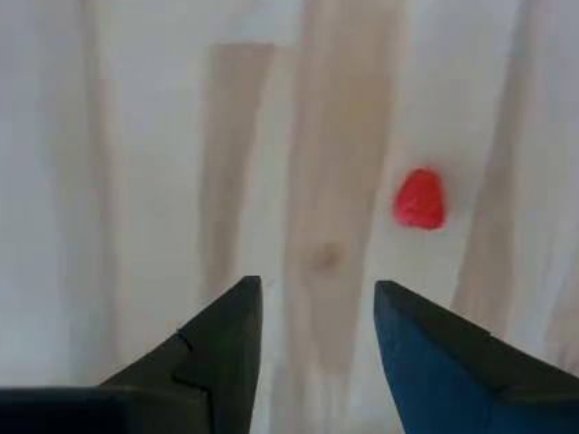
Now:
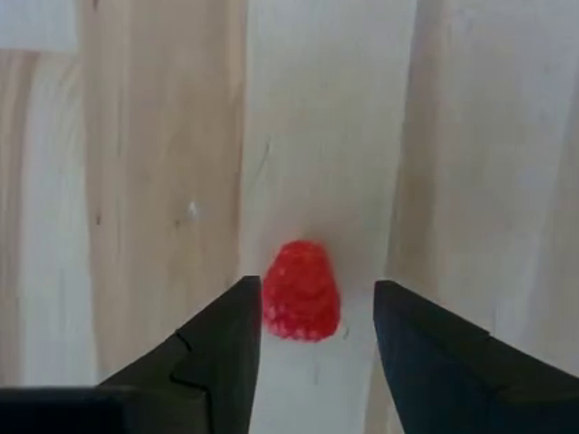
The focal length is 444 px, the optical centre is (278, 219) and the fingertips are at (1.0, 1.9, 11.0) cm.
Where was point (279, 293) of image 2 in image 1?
[408, 199]
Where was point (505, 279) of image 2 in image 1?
[564, 208]
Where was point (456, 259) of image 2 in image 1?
[528, 193]
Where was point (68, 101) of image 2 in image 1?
[287, 80]
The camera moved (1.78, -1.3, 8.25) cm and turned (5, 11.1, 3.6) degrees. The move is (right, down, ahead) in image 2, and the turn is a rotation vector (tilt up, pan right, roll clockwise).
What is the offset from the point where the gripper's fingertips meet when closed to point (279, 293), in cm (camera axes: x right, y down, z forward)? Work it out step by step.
Same point in image 1: (408, 199)
Lens distortion: small
Without the rotation = (408, 199) rotated by (-5, -11.1, -3.6) degrees = (318, 233)
Parallax in y = 233 - 293 = -60 px
Pixels from centre = 233 - 219 = 14 px
Depth = (focal length * move down - pixels from centre * move ahead) / parallax = (444 * (-1.3) - 14 * 8.25) / (-60) = (-577.2 - 115.5) / (-60) = -692.7 / (-60) = 11.5 cm
Right of the camera = (x - centre x) * depth / focal length = (279 - 278) * 11.5 / 444 = 0.0 cm
Down from the camera = (y - centre y) * depth / focal length = (293 - 219) * 11.5 / 444 = 1.9 cm
Offset = (right, down, depth) - fingertips = (0.0, 1.9, 11.5) - (1.0, 1.9, 11.0) = (-1.0, 0.0, 0.5) cm
Between the fingers? maybe
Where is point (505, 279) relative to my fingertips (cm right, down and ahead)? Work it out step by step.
Same point in image 1: (564, 208)
Lens distortion: small
Without the rotation = (564, 208) rotated by (-5, -11.1, -3.6) degrees = (455, 232)
Parallax in x = 455 - 505 = -50 px
Pixels from centre = 455 - 278 = 177 px
Depth = (focal length * move right - pixels from centre * move ahead) / parallax = (444 * 1.78 - 177 * 8.25) / (-50) = (790.32 - 1460.25) / (-50) = -669.93 / (-50) = 13.4 cm
Right of the camera = (x - centre x) * depth / focal length = (505 - 278) * 13.4 / 444 = 6.9 cm
Down from the camera = (y - centre y) * depth / focal length = (279 - 219) * 13.4 / 444 = 1.8 cm
Offset = (right, down, depth) - fingertips = (6.9, 1.8, 13.4) - (1.0, 1.9, 11.0) = (5.9, -0.1, 2.4) cm
Between the fingers? no
